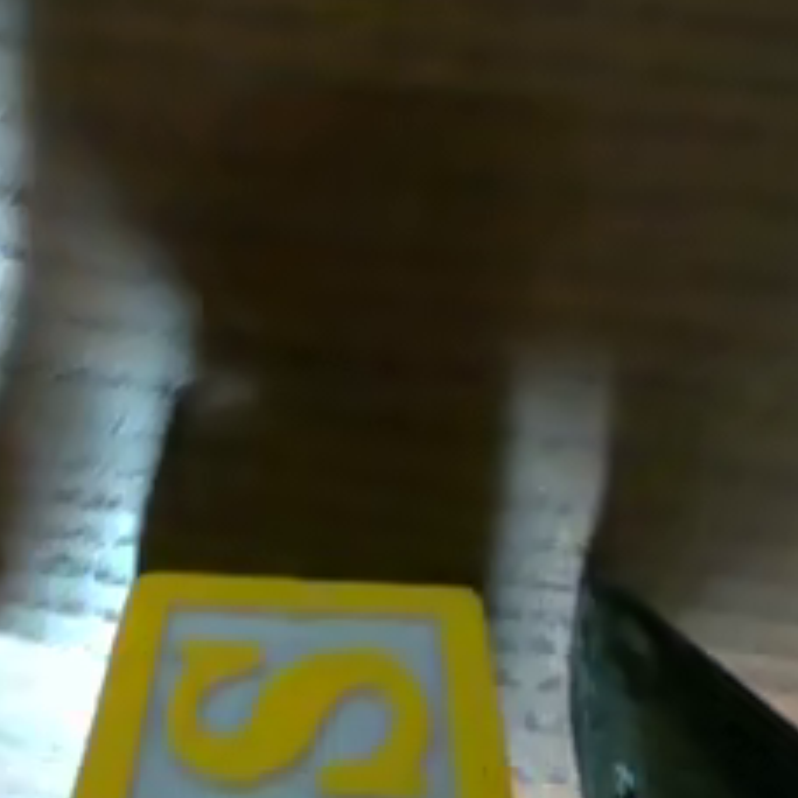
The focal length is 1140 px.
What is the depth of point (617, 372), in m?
0.087
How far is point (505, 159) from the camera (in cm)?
8.1
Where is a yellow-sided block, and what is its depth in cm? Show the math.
Position in the image: (295, 768)
Edge pixels: (91, 725), (500, 747)
Span in the image = √((500 − 91)² + (747 − 725)²) = 410 px
Physical span ≈ 2.9 cm
Distance from the camera = focal length × physical span / span in the image = 1140 × 2.9 / 410 = 8.1 cm
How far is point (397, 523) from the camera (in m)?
0.094
